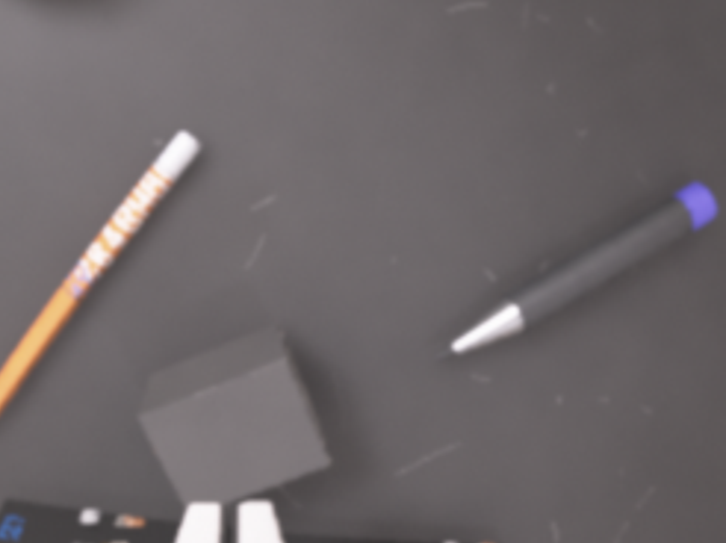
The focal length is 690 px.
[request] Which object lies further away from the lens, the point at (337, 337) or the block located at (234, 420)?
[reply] I'd go with the point at (337, 337).
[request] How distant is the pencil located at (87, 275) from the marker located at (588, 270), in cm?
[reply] Roughly 17.4 cm.
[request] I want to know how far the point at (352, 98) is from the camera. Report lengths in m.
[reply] Maybe 0.226 m.
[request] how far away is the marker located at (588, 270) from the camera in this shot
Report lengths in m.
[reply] Roughly 0.239 m.
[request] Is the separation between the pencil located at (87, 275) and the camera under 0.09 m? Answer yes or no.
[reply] No
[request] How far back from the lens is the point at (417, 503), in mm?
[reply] Looks like 263 mm.
